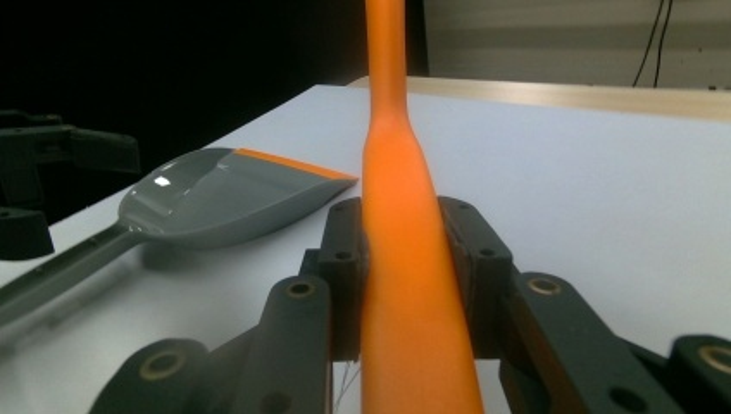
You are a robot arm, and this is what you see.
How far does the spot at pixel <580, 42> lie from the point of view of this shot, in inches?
It's about 47.5 in away.
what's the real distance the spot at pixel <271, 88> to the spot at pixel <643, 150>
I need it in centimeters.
roughly 113.0 cm
